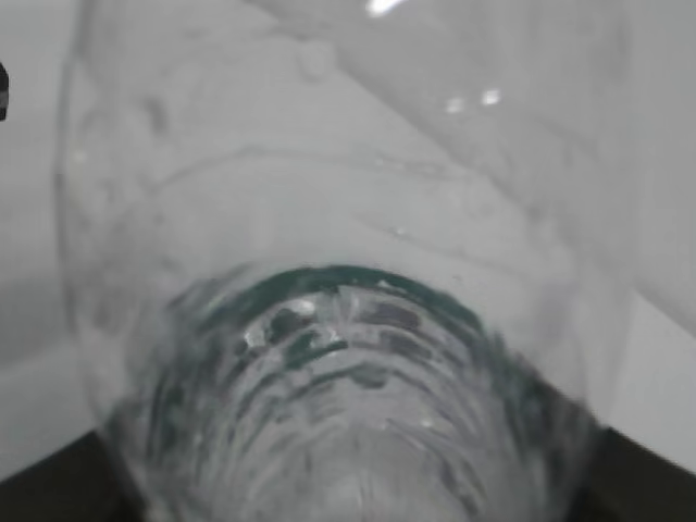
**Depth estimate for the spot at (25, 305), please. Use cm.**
27.3

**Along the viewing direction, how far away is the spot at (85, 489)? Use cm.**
6.4

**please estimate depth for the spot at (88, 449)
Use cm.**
7.4

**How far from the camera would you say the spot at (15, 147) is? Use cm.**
34.9

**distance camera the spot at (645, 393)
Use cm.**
36.1

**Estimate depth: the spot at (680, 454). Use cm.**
33.0

